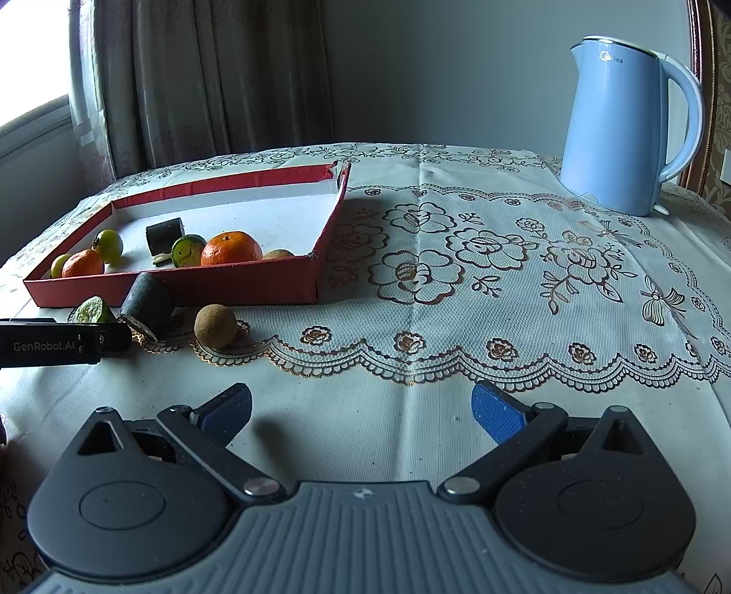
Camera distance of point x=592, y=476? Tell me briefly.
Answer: Point x=592, y=476 is at a depth of 50 mm.
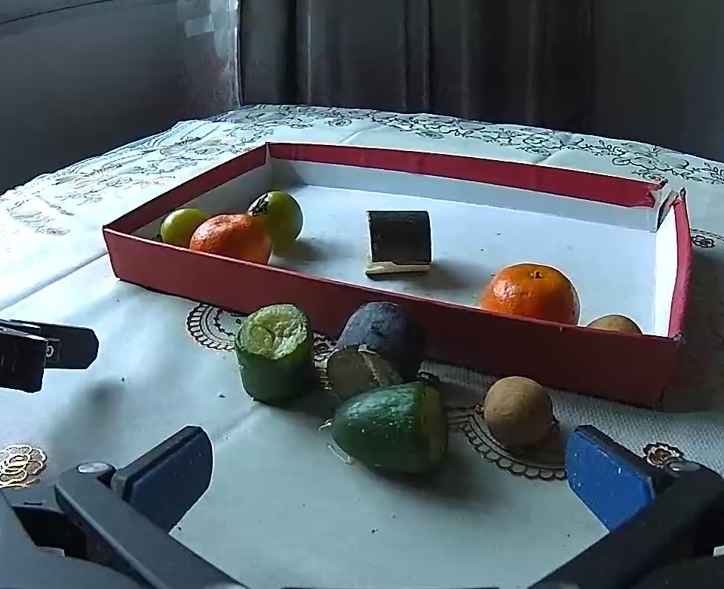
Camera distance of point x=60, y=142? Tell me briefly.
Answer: Point x=60, y=142 is at a depth of 849 mm.
